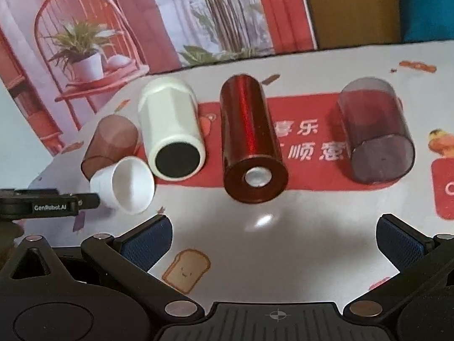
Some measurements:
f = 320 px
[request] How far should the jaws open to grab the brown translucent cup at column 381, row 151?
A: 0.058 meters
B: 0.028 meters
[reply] A
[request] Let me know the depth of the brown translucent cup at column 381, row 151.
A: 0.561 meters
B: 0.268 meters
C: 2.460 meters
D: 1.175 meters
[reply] B
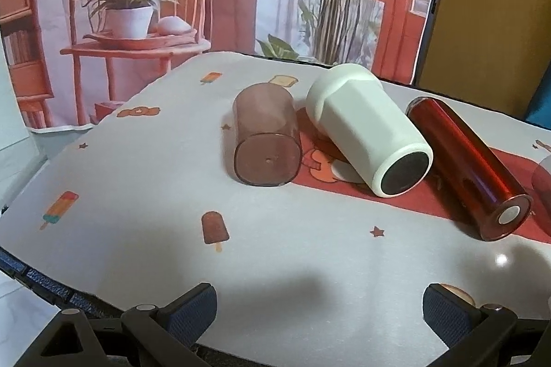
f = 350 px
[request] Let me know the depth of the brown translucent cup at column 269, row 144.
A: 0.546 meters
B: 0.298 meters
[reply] B
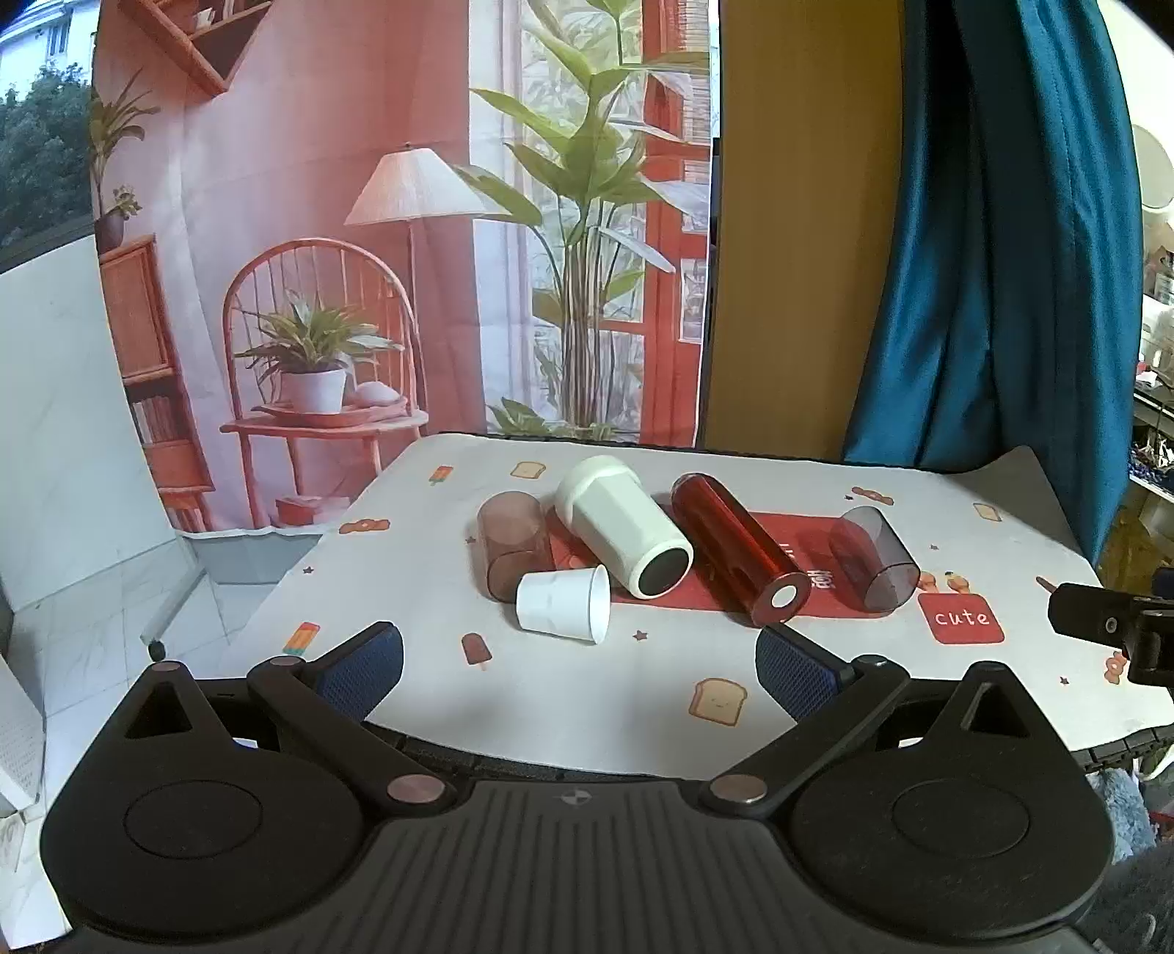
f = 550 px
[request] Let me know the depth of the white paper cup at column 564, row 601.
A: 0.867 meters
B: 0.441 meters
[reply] B
